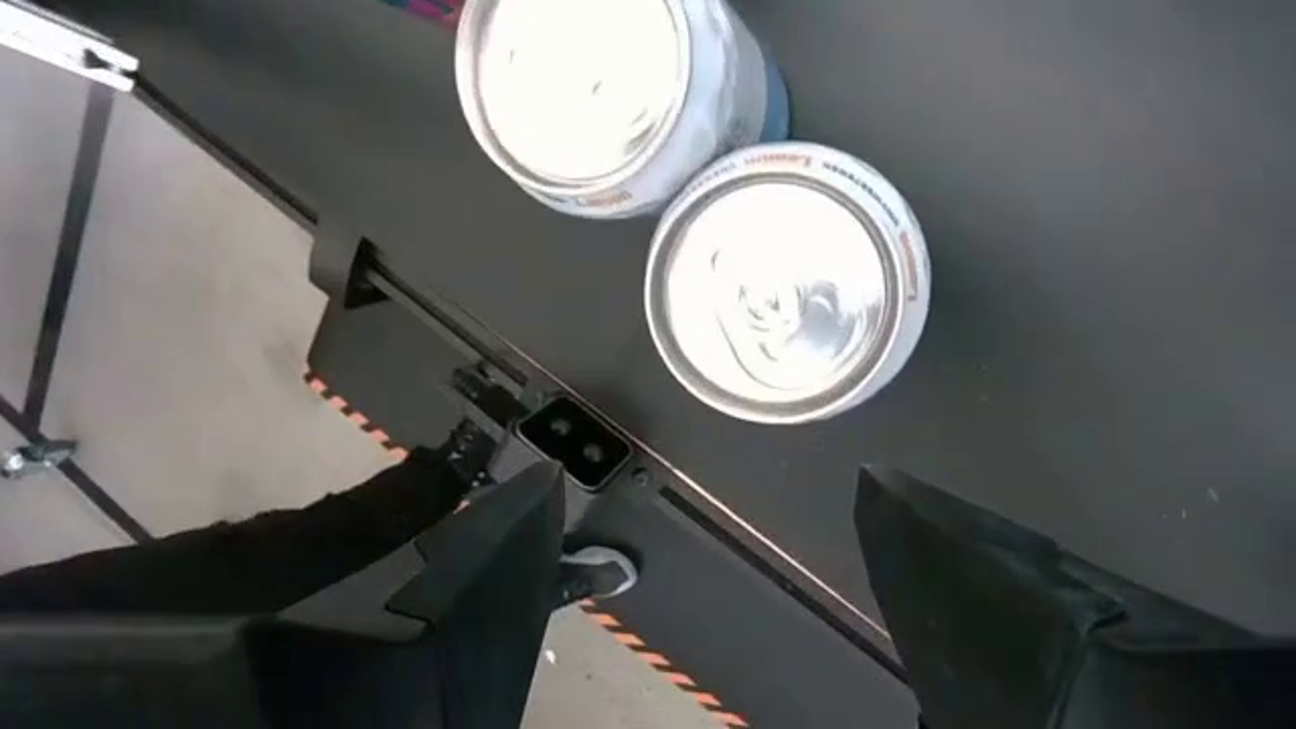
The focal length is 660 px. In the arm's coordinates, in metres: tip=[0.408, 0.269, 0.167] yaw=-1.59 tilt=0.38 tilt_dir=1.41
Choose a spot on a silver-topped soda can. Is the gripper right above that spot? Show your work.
Silver-topped soda can: pixel (790, 270)
Going straight down, the gripper lands at: (765, 399)
Error right in the image ≈ 0.002 m
Error up in the image ≈ 0.029 m
Image right, in the arm's axes = (cos(yaw), sin(yaw)) = (cos(-1.59), sin(-1.59)) = (-0.019, -1.000)
Image up, in the arm's axes = (-sin(yaw), cos(yaw)) = (1.000, -0.019)
Move = error right · image right + error up · image up = 0.002 · (-0.019, -1.000) + 0.029 · (1.000, -0.019) = (0.029, -0.003) m
Target = tip + move = (0.408, 0.269) + (0.029, -0.003) = (0.437, 0.266) m
Length of the move = √(0.029² + (-0.003)²) = 0.029 m
Lined up (within 0.02 m)? 0.029 ≥ 0.02, so no
